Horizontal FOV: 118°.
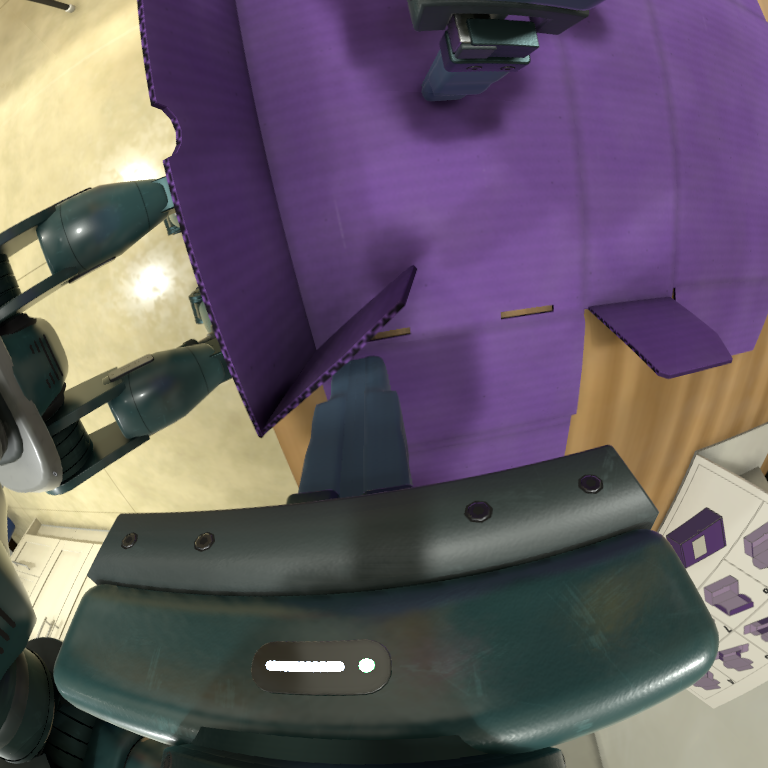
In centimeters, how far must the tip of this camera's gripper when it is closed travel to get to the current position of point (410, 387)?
8.3

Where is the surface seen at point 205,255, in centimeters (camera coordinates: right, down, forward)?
(-6.5, -4.6, 11.9)

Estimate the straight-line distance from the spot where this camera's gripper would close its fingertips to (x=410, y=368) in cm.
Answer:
7.6

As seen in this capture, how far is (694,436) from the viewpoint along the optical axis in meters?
0.275

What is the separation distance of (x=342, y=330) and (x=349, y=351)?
0.187ft

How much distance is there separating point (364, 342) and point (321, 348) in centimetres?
7.1

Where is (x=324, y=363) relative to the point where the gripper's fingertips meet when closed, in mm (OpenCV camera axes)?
(-16, -7, -2)

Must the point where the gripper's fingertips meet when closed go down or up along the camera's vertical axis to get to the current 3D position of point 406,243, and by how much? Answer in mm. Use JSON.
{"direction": "up", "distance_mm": 72}

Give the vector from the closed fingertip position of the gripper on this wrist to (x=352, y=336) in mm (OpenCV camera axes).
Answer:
(-4, -17, -5)

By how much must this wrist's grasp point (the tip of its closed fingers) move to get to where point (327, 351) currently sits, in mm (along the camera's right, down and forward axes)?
(-18, -13, 18)

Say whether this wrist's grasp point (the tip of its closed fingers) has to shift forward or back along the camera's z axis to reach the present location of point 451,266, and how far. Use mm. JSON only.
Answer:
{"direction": "forward", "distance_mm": 41}

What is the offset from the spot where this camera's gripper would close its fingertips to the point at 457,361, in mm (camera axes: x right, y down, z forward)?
(53, -12, 70)

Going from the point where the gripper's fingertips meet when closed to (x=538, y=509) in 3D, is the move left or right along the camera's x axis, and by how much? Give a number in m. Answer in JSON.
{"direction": "right", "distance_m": 0.034}

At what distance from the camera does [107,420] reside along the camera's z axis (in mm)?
1201

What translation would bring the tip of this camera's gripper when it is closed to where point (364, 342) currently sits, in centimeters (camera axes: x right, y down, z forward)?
(0.2, -1.3, -2.1)

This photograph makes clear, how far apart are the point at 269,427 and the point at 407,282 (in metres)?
0.084

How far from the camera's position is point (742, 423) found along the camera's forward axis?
0.900ft

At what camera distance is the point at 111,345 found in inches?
41.10

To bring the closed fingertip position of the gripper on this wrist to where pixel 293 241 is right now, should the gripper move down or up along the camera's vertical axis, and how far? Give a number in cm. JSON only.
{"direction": "up", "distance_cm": 7.3}

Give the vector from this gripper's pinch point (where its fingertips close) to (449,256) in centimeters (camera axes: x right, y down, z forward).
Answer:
(4.4, -6.7, 3.8)
